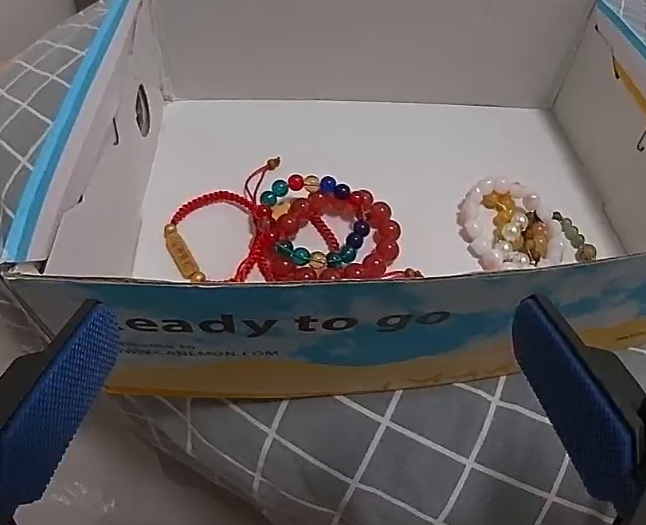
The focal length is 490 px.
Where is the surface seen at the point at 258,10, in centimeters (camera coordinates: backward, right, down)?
(-29.0, -4.3, -16.4)

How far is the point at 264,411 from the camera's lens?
0.243 m

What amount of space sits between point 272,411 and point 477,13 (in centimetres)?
29.0

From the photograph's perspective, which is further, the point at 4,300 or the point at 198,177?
the point at 4,300

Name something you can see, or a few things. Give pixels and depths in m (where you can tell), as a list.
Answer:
- pale bead bracelets [517,226]
- red bracelets [310,234]
- box [397,334]: 0.176 m

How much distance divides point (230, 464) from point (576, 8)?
38.6 centimetres

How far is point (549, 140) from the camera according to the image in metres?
0.359

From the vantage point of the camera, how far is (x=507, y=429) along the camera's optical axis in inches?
9.12

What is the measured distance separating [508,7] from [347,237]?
8.06 inches

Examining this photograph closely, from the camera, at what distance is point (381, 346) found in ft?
0.611

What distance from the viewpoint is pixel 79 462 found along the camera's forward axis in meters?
0.702

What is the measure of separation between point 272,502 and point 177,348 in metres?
0.136

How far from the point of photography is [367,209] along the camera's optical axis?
0.292 meters

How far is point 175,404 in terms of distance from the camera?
0.820 ft

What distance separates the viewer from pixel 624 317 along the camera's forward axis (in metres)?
0.207

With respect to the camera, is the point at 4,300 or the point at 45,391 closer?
the point at 45,391

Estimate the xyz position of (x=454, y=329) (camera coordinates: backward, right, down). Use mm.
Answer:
(-179, 49, 26)

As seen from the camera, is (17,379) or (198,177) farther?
(198,177)
